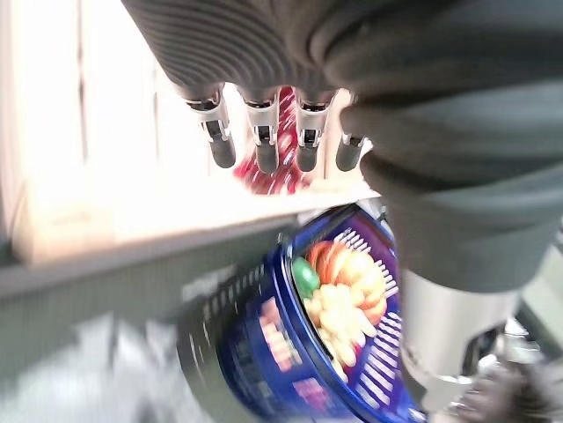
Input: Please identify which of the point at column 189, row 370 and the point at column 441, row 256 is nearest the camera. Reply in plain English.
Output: Of the point at column 189, row 370 and the point at column 441, row 256, the one in front from the camera's view is the point at column 441, row 256.
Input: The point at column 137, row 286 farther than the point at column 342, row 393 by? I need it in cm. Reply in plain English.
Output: Depth-wise, the point at column 137, row 286 exceeds the point at column 342, row 393 by 22.5 cm.
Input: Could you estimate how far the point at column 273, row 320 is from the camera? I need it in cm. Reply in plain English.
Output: Looking through the camera, the point at column 273, row 320 is about 43.9 cm away.
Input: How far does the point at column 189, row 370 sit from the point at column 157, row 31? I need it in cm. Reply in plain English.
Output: Straight-line distance, the point at column 157, row 31 to the point at column 189, row 370: 64.5 cm.
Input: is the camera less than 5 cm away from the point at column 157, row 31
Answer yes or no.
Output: no
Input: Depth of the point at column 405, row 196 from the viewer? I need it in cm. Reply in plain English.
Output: The distance between the lens and the point at column 405, row 196 is 6.4 cm.
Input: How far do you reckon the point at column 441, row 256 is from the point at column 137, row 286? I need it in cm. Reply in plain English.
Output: distance from the point at column 441, row 256 to the point at column 137, row 286 is roughly 64.6 cm
